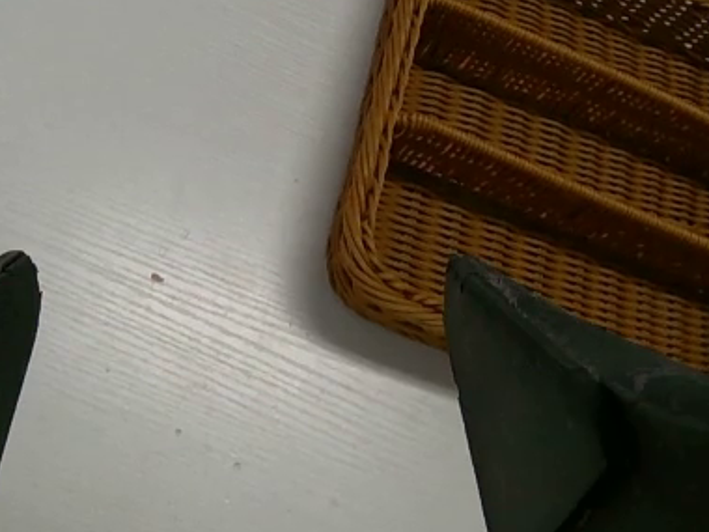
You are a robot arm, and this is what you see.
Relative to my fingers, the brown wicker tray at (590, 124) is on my right.
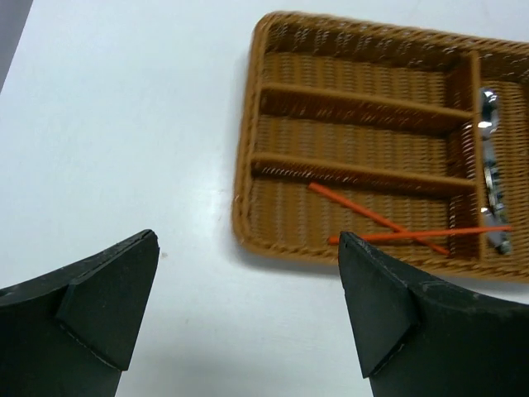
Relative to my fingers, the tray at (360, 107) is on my right.
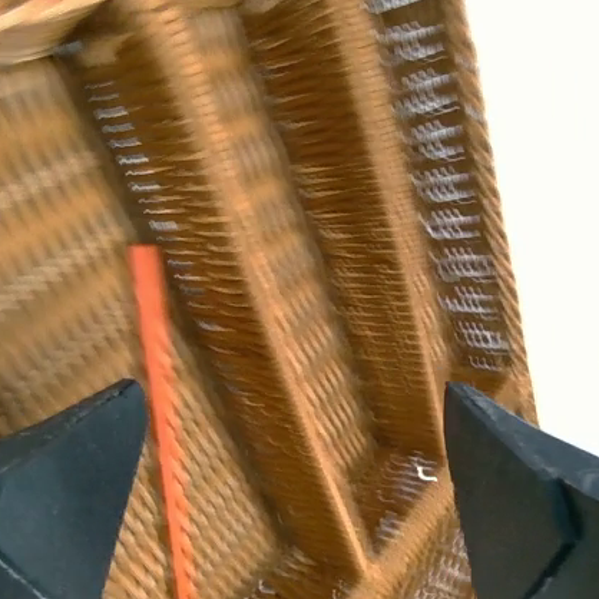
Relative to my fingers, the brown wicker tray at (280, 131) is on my left.
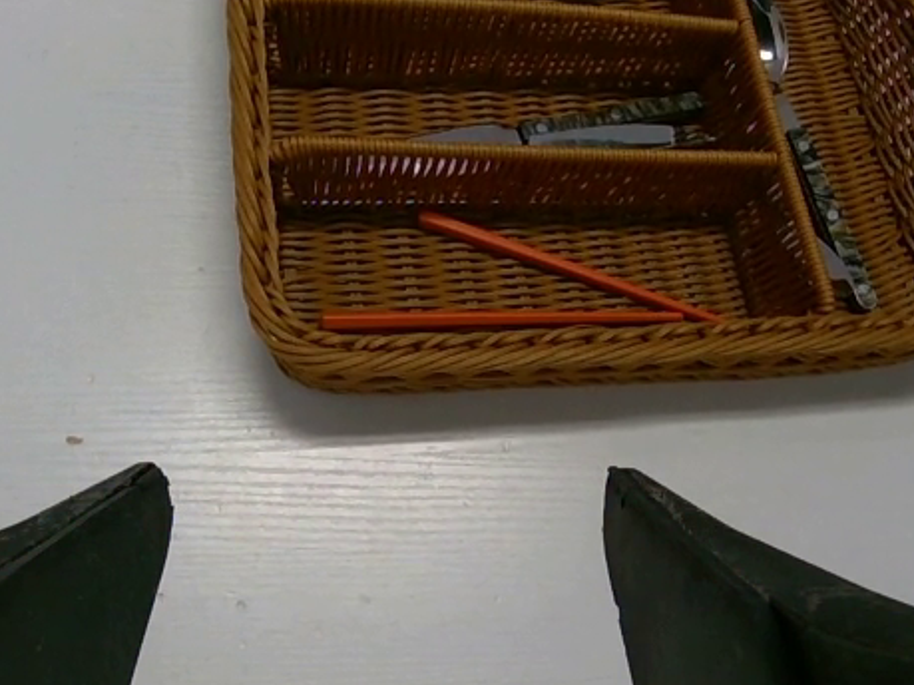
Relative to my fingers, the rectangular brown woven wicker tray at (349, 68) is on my left.
